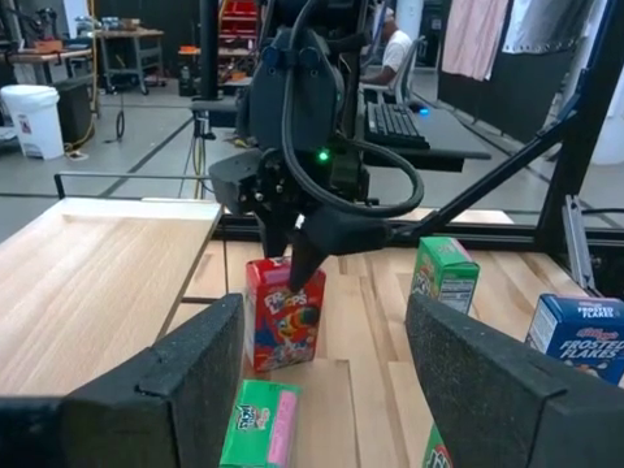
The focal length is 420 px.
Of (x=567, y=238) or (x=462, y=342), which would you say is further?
(x=567, y=238)

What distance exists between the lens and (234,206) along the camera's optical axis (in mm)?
338

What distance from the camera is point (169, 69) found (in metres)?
5.800

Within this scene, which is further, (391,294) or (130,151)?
(130,151)

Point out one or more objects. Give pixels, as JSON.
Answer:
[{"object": "seated person", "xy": [397, 52]}]

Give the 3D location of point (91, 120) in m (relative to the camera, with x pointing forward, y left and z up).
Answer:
(4.077, 2.205, 1.136)

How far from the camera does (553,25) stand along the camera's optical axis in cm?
382.5

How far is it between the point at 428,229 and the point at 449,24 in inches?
242.39

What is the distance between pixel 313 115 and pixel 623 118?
14.918 feet

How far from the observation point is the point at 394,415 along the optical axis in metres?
0.417

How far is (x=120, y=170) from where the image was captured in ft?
11.152

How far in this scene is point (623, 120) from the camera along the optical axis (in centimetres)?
381.4

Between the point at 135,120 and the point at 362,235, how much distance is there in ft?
17.015

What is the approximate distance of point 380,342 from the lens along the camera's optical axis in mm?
512

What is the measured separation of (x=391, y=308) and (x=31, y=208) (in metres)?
2.958

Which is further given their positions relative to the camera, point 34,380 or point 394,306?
point 394,306

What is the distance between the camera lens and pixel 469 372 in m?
0.078

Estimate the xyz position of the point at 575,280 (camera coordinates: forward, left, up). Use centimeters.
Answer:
(66.2, -40.1, -7.1)
